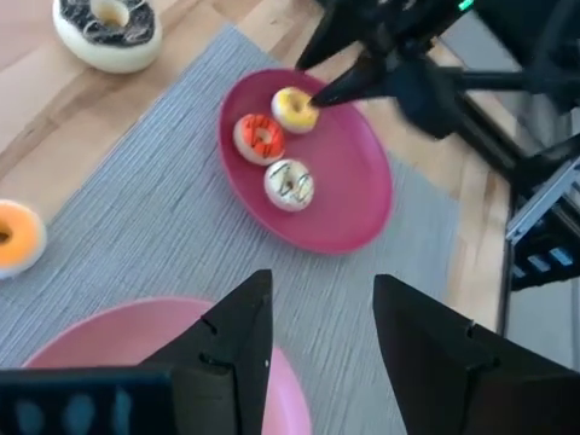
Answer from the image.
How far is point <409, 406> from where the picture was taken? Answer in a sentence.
I'd say 8.4 cm.

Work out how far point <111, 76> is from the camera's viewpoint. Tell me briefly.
33.2 cm from the camera.

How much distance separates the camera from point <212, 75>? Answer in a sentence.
The camera is 38.8 cm from point <212, 75>.

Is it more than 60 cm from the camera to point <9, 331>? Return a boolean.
false

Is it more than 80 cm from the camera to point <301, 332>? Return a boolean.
false

